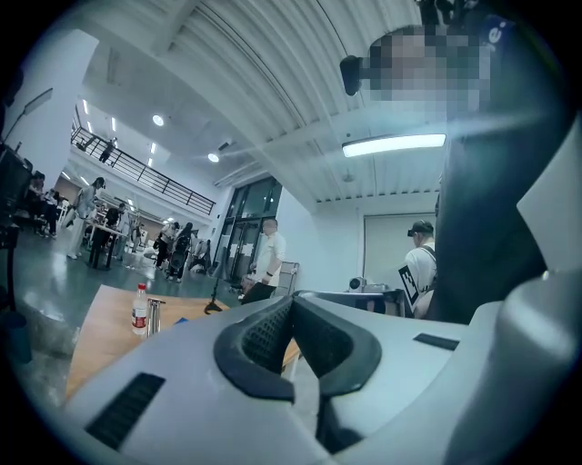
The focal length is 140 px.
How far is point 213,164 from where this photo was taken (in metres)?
5.19

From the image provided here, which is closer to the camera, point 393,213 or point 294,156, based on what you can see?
point 294,156

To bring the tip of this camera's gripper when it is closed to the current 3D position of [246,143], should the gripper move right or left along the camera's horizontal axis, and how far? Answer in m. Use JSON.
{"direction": "left", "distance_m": 0.550}

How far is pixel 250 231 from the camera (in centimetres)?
460.6

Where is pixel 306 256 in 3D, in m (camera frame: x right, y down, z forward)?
(0.319, 0.555, 2.897)

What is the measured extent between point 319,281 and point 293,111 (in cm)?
272.7

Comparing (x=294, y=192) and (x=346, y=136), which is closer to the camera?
(x=346, y=136)

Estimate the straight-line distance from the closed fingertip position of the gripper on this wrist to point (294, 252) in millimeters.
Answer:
2998

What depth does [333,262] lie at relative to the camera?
256.4 centimetres

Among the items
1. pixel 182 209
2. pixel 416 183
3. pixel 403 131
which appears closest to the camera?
pixel 403 131

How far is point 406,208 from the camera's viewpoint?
2108mm

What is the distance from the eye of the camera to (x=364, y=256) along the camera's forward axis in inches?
92.77

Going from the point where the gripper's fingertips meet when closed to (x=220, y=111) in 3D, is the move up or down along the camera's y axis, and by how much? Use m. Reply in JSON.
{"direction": "up", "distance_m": 1.276}

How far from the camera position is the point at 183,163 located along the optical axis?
4.51 metres

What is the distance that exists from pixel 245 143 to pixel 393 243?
2.86 m

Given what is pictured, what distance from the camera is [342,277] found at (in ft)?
7.84

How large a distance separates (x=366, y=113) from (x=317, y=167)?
1054mm

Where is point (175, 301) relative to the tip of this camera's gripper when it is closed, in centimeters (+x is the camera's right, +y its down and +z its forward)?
(-82.5, 45.4, 62.8)

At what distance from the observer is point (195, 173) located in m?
5.00

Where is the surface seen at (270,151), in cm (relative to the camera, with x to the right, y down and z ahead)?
(-28.2, -109.3, 171.3)

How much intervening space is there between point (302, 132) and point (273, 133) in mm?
391

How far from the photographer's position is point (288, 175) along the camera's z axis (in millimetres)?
2083

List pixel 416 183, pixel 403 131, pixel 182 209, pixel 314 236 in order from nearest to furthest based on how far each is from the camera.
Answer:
pixel 403 131 < pixel 416 183 < pixel 314 236 < pixel 182 209

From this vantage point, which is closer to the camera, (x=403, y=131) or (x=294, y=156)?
(x=403, y=131)

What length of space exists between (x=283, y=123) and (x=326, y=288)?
2709 millimetres

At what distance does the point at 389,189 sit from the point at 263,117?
231.8 centimetres

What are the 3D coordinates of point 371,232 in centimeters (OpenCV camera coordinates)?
(156.3, 4.3, 244.8)
